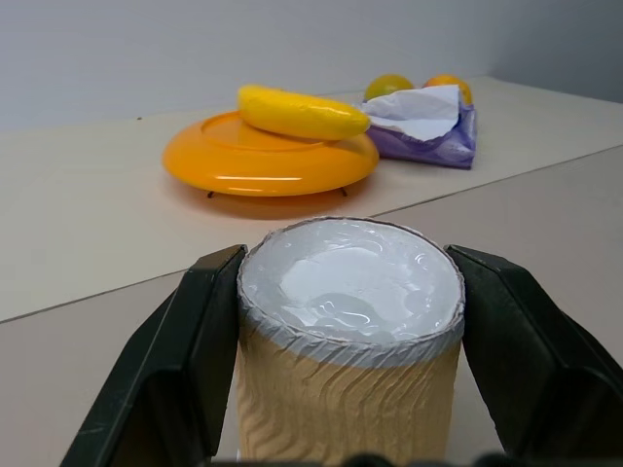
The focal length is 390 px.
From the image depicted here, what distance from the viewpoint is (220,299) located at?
0.078 metres

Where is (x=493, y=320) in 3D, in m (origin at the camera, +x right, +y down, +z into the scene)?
(0.037, 0.017, 0.077)

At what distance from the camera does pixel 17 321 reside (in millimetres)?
196

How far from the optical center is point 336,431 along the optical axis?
0.258ft

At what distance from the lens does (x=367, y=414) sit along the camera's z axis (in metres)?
0.076

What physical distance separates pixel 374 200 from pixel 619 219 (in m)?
0.191

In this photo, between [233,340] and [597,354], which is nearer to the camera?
[597,354]

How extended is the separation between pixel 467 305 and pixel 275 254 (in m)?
0.048

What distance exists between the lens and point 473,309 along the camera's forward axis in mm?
87

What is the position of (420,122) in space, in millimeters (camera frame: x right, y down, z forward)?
(108, -115, 377)

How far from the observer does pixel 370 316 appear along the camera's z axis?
0.080m

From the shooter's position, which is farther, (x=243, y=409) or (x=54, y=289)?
(x=54, y=289)

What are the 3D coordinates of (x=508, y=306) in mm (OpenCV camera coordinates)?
(37, 13, 72)

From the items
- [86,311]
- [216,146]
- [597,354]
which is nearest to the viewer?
[597,354]

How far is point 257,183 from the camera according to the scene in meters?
0.277

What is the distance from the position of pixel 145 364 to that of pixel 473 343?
0.069m

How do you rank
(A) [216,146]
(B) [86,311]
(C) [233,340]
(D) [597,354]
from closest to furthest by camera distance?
(D) [597,354]
(C) [233,340]
(B) [86,311]
(A) [216,146]

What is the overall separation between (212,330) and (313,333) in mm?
19

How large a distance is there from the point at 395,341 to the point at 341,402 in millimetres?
16

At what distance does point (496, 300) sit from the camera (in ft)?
0.251

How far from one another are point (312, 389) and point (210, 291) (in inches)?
1.11

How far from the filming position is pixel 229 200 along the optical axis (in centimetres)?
31.2

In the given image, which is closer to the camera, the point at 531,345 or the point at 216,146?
the point at 531,345
